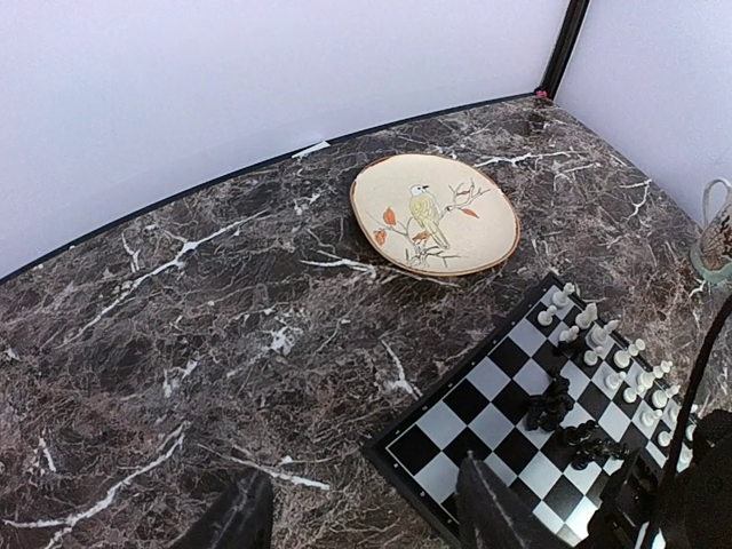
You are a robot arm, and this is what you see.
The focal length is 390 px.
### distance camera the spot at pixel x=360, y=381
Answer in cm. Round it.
That's 34 centimeters.

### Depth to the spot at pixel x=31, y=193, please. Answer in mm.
About 351 millimeters from the camera.

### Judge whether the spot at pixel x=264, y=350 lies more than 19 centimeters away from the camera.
yes

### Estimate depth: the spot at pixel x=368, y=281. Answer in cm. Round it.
Somewhere near 41 centimeters.

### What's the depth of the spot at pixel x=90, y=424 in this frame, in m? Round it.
Somewhere near 0.29 meters.

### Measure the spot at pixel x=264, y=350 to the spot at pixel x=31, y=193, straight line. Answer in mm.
Somewhere around 347 millimeters.

